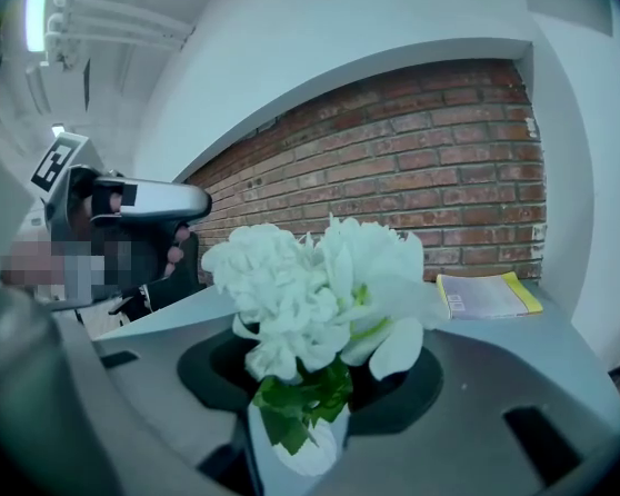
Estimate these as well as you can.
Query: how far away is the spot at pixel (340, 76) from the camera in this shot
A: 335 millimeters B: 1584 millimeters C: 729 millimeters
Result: A
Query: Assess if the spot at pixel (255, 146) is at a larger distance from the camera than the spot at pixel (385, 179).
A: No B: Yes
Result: B
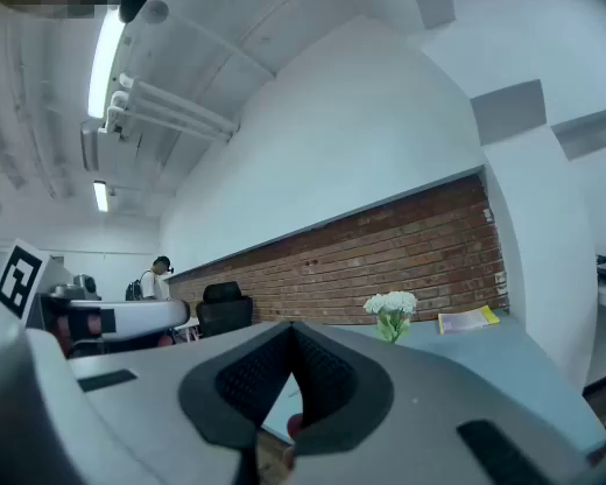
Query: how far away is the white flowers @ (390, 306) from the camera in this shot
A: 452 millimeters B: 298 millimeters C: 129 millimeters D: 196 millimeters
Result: A
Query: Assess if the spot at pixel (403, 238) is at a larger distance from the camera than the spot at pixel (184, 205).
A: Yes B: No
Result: B
